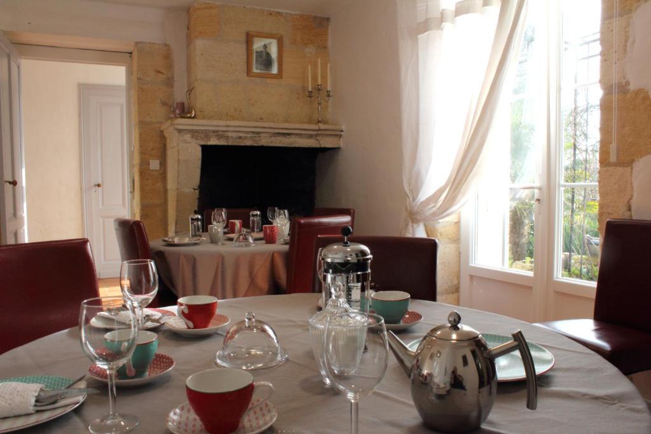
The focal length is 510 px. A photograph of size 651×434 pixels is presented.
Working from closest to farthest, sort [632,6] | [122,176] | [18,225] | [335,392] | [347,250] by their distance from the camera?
[335,392] < [347,250] < [632,6] < [18,225] < [122,176]

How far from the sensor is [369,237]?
6.02 feet

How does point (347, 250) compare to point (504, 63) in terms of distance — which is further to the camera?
point (504, 63)

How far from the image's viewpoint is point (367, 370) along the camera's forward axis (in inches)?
25.8

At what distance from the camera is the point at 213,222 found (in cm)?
305

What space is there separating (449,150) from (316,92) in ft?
6.63

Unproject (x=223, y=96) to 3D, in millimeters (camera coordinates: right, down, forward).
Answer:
(-874, -1029, 4398)

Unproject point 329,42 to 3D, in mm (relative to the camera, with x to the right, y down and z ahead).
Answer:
(38, -1613, 4754)

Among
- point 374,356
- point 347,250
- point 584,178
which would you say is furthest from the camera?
point 584,178

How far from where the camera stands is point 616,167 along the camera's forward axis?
86.0 inches

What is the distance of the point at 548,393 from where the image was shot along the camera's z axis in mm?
830

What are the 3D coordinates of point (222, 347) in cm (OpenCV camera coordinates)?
(-20, 26, 100)

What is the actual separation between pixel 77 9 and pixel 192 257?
2.88 metres

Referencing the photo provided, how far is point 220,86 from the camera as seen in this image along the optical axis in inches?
173

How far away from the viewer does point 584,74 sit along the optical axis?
8.23 ft

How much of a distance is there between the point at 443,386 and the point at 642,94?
6.25 ft

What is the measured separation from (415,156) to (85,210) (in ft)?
14.5

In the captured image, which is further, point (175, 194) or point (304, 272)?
point (175, 194)

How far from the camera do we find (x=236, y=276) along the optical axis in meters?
2.71

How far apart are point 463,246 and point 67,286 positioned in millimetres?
2382

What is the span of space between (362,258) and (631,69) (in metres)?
1.64

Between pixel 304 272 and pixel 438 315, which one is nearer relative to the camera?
pixel 438 315

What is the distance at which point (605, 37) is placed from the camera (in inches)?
86.7
